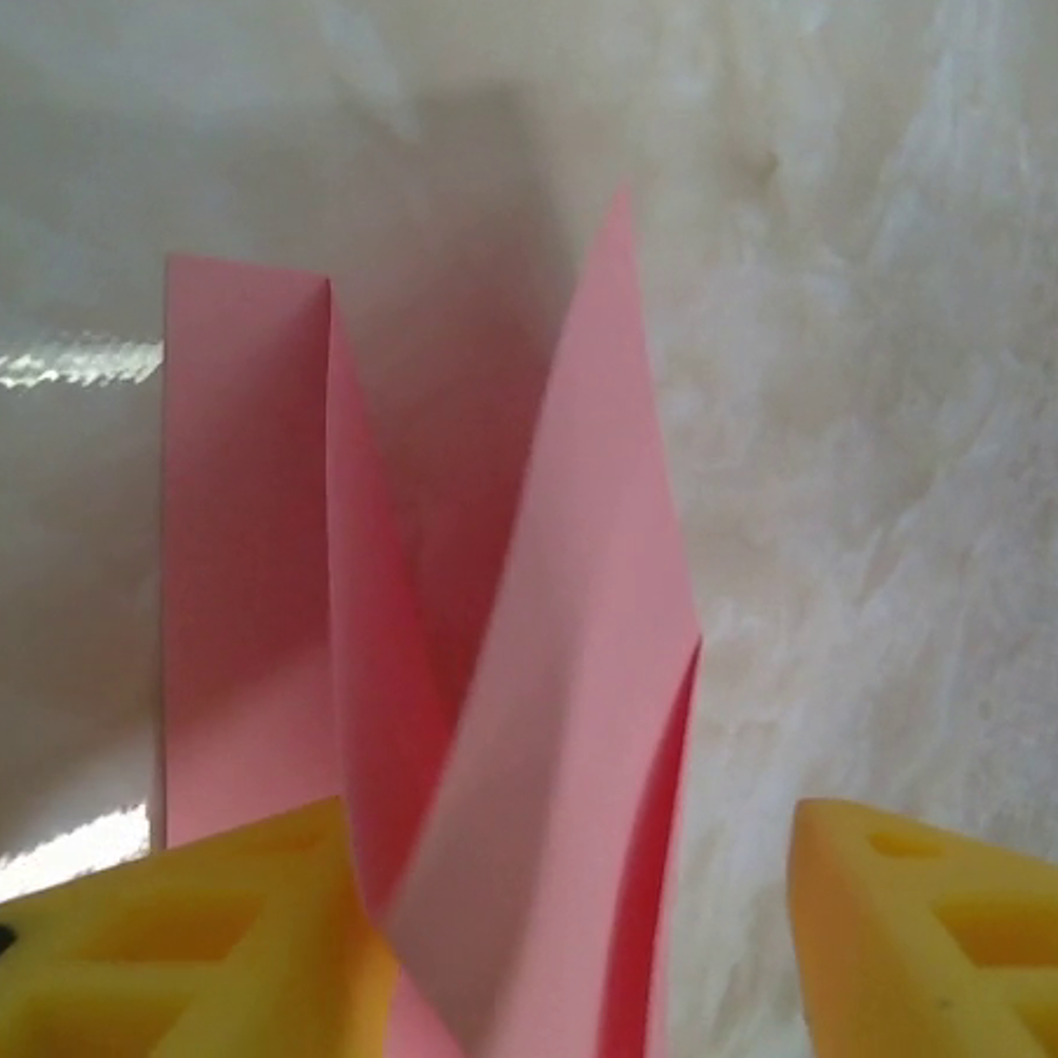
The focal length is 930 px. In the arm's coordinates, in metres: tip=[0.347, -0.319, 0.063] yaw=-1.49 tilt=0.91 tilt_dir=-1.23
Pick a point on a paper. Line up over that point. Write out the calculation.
Paper: pixel (317, 611)
Where the gripper would land: (338, 712)
Error right in the picture: about -0.002 m
Error up in the picture: about 0.014 m
Picture right, in the arm's axes = (cos(yaw), sin(yaw)) = (cos(-1.49), sin(-1.49)) = (0.081, -0.997)
Picture up, in the arm's axes = (-sin(yaw), cos(yaw)) = (0.997, 0.081)
Move = error right * picture right + error up * picture up = -0.002 * (0.081, -0.997) + 0.014 * (0.997, 0.081) = (0.014, 0.003) m
Goal = tip + move = (0.347, -0.319) + (0.014, 0.003) = (0.361, -0.316) m
Distance to move = sqrt(0.014^2 + 0.003^2) = 0.014 m
Lined up before moving (within 0.02 m)? 0.014 < 0.02, so yes
